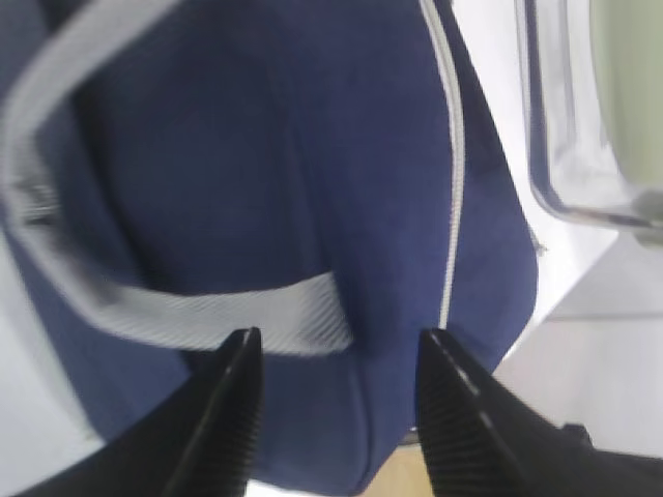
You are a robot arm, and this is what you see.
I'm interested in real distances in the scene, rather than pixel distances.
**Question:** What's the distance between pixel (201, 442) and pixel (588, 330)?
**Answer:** 104.7 cm

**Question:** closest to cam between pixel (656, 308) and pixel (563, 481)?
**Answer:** pixel (563, 481)

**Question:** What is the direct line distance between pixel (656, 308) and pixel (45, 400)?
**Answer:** 93.4 cm

